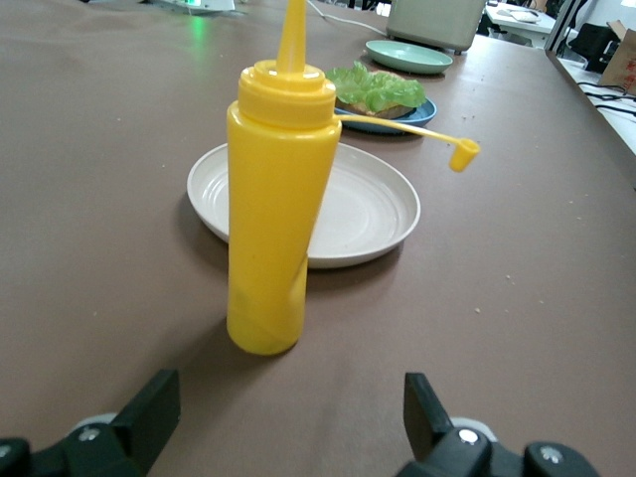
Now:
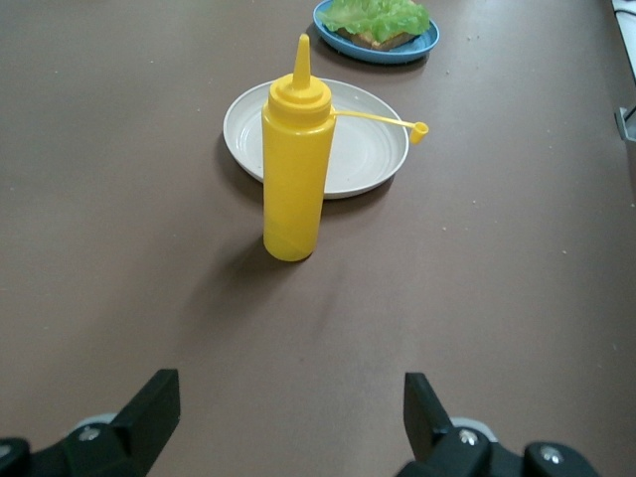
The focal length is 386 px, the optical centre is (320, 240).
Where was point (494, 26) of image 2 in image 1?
[487, 109]
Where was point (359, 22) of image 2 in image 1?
[352, 93]
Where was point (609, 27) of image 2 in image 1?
[597, 117]
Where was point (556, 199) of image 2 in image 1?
[607, 275]
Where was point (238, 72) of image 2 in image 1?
[217, 133]
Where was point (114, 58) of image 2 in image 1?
[76, 114]
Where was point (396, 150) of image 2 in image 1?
[404, 214]
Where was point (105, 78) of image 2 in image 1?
[59, 131]
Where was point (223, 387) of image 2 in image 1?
out of view
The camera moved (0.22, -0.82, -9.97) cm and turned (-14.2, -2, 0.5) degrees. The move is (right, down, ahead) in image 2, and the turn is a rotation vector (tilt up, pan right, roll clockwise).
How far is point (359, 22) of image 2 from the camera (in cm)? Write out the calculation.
Match in image 1: (352, 93)
Lens distortion: small
With the camera's turn undone = (352, 93) rotated by (14.2, 2, -0.5) degrees = (369, -32)
Shift in y = -32 - 22 = -54 px
Pixels from centre = -32 - 240 = -272 px
Depth = (focal length * move down - pixels from centre * move ahead) / shift = (386 * (-0.82) - (-272) * (-9.97)) / (-54) = (-316.52 - 2711.84) / (-54) = -3028.36 / (-54) = 56.1 cm
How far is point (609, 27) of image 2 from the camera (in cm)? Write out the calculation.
Match in image 1: (597, 117)
Lens distortion: small
With the camera's turn undone = (597, 117) rotated by (14.2, 2, -0.5) degrees = (653, -9)
Shift in x = 653 - 609 = 44 px
Pixels from centre = 653 - 320 = 333 px
Depth = (focal length * move right - pixels from centre * move ahead) / shift = (386 * 0.22 - 333 * (-9.97)) / 44 = (84.92 - (-3320.01)) / 44 = 3404.93 / 44 = 77.4 cm
